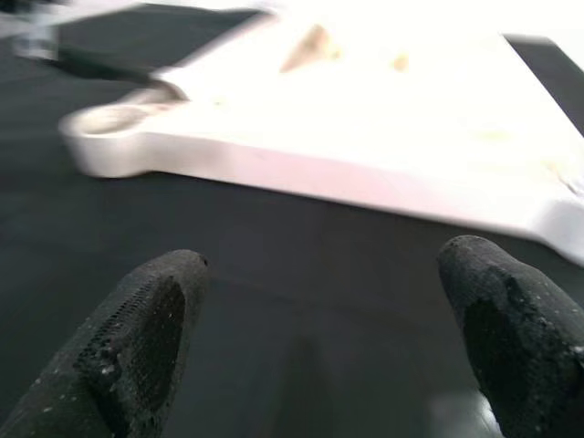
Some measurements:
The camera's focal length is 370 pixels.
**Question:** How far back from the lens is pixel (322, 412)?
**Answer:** That's 15.1 centimeters.

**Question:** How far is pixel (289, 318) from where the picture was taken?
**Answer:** Looks like 18.7 centimeters.

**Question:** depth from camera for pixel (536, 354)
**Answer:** Maybe 6.2 centimeters.

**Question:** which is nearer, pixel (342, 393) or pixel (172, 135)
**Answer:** Pixel (342, 393) is in front.

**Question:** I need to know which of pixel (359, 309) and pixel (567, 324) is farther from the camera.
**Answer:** Pixel (359, 309) is further away.

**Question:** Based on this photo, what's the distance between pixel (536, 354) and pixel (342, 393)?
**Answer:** My estimate is 11.2 centimeters.

